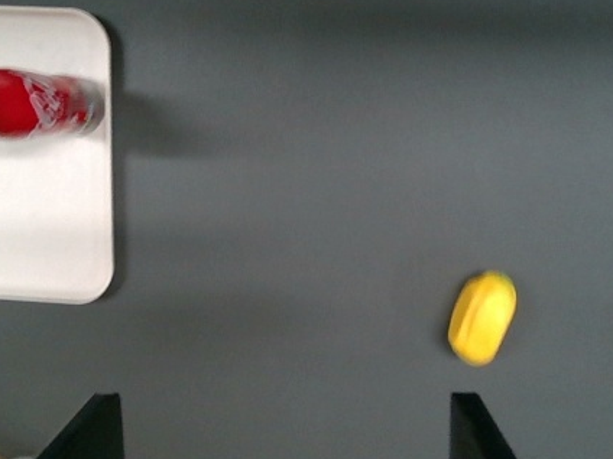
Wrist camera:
For this image, is the surface at (456, 260) less than 100 cm away from the camera?
yep
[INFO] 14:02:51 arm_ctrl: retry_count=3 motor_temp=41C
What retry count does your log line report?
The retry count is 3.
Tell me whether the surface at (404, 248) is closer to the camera than the surface at (463, 429).
nope
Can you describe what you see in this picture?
I see a dark grey surface with a white tray on the left holding a red can-like object, a small yellow rounded object on the right, and my two dark gripper fingers at the bottom edge.
How much distance separates the camera from the point at (5, 103)?
approximately 37.6 cm
